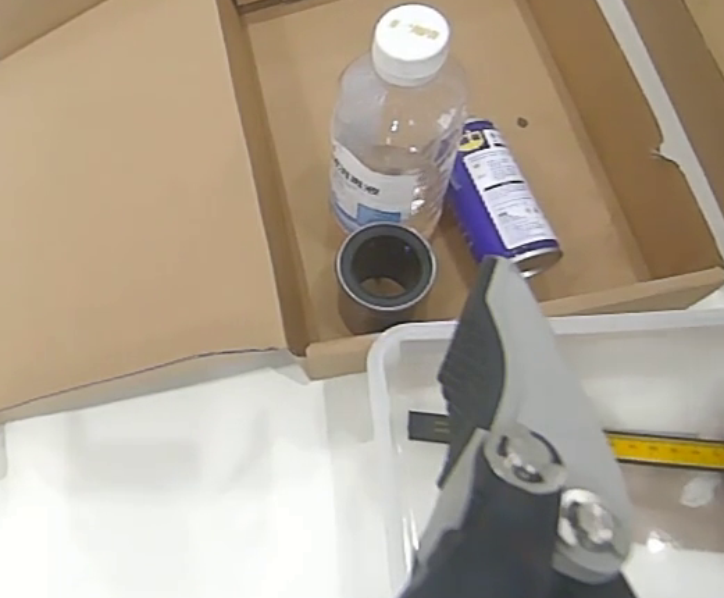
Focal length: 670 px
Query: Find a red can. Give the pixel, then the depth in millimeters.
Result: not in the image
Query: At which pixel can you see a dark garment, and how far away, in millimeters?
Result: can't see any dark garment
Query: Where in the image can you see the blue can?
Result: 502,192
